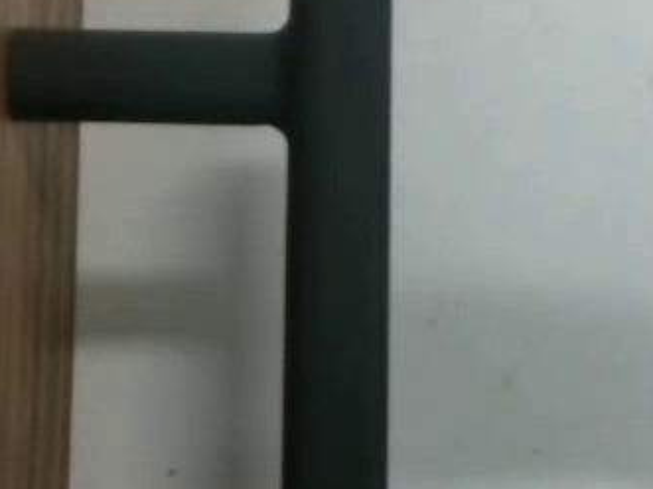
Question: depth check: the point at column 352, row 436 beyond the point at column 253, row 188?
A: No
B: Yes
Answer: A: No

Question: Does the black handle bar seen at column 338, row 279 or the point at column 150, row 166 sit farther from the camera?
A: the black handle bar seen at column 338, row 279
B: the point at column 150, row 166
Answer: B: the point at column 150, row 166

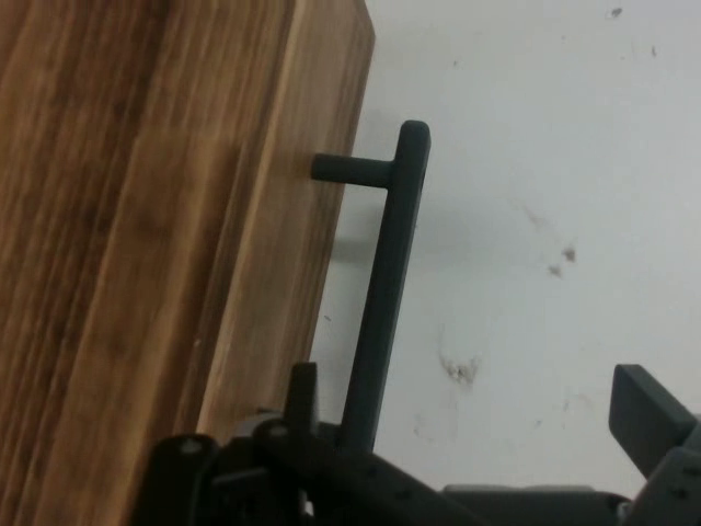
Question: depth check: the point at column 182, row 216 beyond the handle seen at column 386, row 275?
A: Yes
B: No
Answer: B: No

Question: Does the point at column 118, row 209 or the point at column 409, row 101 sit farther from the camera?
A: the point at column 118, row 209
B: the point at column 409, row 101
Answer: B: the point at column 409, row 101

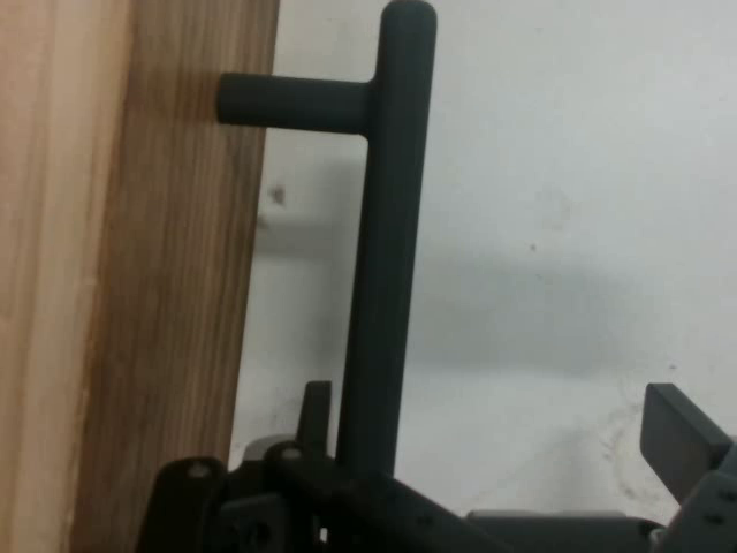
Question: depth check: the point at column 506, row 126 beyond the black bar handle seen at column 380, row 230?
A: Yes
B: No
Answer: A: Yes

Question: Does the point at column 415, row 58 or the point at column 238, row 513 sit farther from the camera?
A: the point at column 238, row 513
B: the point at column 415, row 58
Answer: B: the point at column 415, row 58

